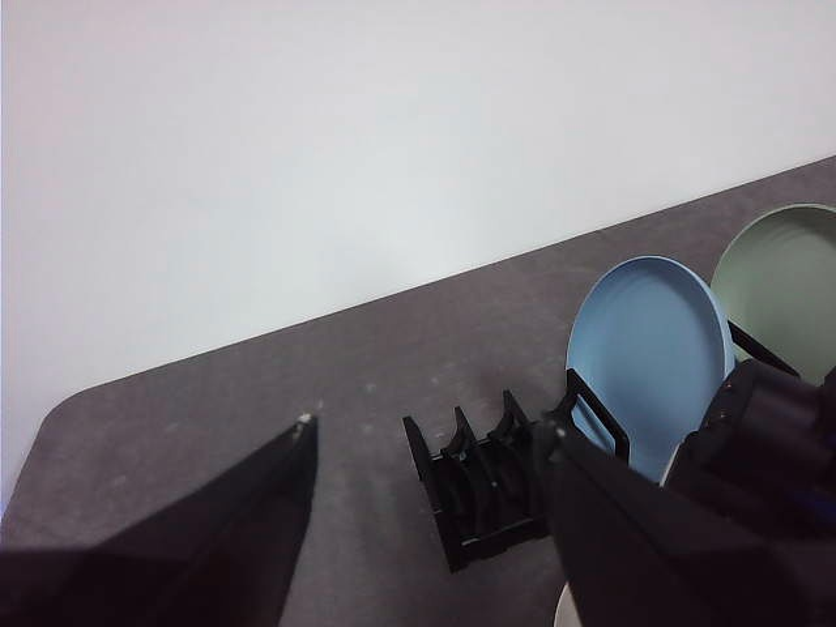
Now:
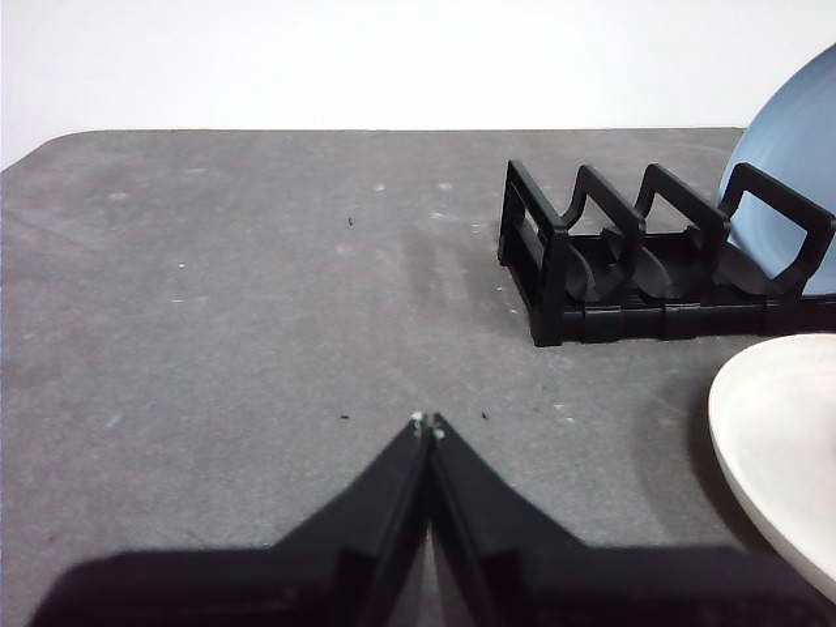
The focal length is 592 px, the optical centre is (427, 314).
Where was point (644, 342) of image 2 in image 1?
[525, 546]
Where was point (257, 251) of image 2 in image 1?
hidden
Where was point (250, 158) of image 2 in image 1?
[211, 395]
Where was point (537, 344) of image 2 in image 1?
[451, 570]
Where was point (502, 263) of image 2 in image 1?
[420, 479]
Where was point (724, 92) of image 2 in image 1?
[581, 207]
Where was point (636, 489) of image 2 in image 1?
out of view
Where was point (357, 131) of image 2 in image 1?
[292, 327]
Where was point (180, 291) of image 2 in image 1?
hidden
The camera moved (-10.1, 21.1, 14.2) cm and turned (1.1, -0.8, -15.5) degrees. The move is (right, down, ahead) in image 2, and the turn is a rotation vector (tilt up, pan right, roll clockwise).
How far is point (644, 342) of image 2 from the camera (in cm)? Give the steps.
Match in image 1: (525, 546)
Lens distortion: small
With the camera's turn undone = (525, 546) rotated by (-1.1, 0.8, 15.5) degrees = (466, 579)
Parallax in y = 579 - 342 = 237 px
Pixels from centre = 579 - 314 = 265 px
Depth = (focal length * move down - pixels from centre * move ahead) / parallax = (592 * 21.1 - 265 * 14.2) / 237 = (12491.2 - 3763) / 237 = 8728.2 / 237 = 36.8 cm
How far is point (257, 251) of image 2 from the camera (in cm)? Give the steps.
Match in image 1: hidden, so can't triangulate
Depth ≈ 45.7 cm
